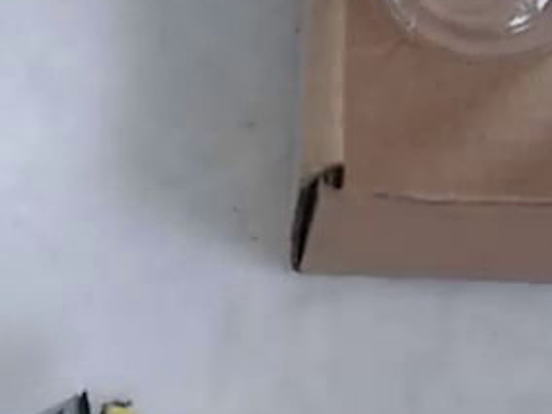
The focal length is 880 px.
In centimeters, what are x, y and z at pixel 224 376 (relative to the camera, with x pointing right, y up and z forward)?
(-0.9, -3.1, 16.0)

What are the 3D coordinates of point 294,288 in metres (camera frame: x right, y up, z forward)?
(0.003, -0.015, 0.165)

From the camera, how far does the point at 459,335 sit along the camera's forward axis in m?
0.162

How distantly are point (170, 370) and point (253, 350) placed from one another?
16 millimetres

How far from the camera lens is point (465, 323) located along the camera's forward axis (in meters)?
0.163

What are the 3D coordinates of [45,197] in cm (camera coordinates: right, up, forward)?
(-4.5, 0.2, 17.1)

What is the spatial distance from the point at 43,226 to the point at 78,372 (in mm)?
30

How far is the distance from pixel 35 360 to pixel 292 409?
0.161 feet

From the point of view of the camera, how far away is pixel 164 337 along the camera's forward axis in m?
0.162

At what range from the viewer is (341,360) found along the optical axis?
0.161m

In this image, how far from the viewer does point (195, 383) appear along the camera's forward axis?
159 millimetres

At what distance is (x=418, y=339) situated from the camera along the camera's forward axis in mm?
162

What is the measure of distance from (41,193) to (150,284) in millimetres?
29

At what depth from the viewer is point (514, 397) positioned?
6.25 inches

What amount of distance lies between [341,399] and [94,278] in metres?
0.052

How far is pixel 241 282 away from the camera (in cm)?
16.5

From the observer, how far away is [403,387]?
0.159 metres
